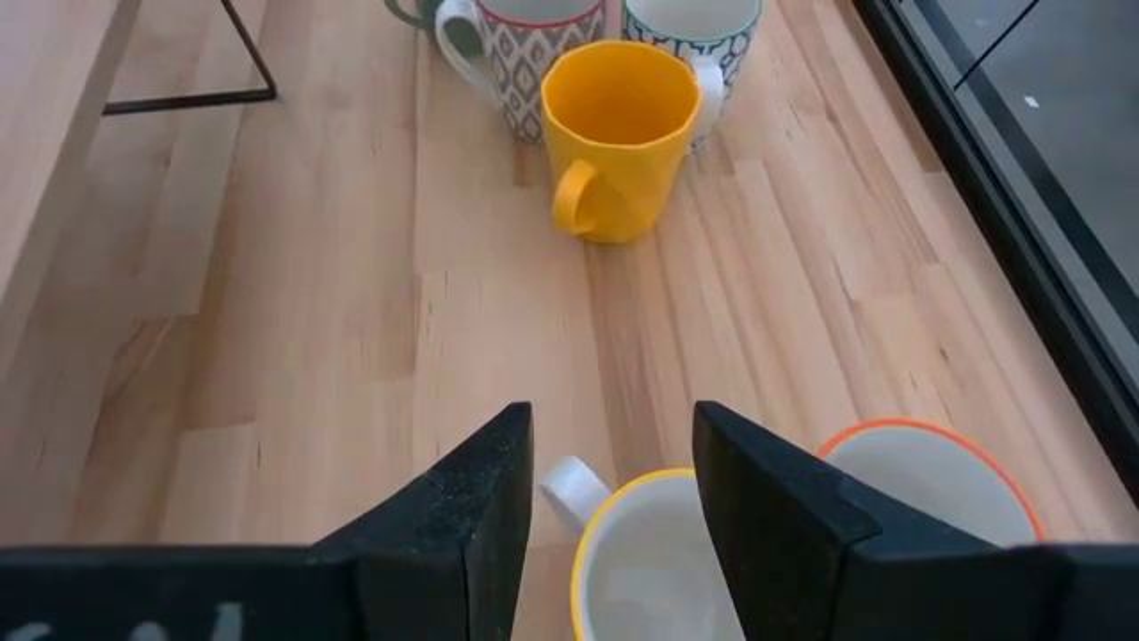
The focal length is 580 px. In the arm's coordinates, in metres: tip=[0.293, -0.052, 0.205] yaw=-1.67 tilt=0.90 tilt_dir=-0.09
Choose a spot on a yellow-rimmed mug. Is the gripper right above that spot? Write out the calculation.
Yellow-rimmed mug: pixel (650, 561)
Where the gripper would land: (603, 536)
Offset right in the image ≈ 0.022 m
Offset up in the image ≈ -0.002 m
Image right, in the arm's axes = (cos(yaw), sin(yaw)) = (cos(-1.67), sin(-1.67)) = (-0.099, -0.995)
Image up, in the arm's axes = (-sin(yaw), cos(yaw)) = (0.995, -0.099)
Move = offset right × image right + offset up × image up = 0.022 × (-0.099, -0.995) + (-0.002) × (0.995, -0.099) = (-0.004, -0.022) m
Goal = tip + move = (0.293, -0.052) + (-0.004, -0.022) = (0.289, -0.074) m
Distance to move = √((-0.004)² + (-0.022)²) = 0.022 m
Lined up (within 0.02 m)? 0.022 ≥ 0.02, so no
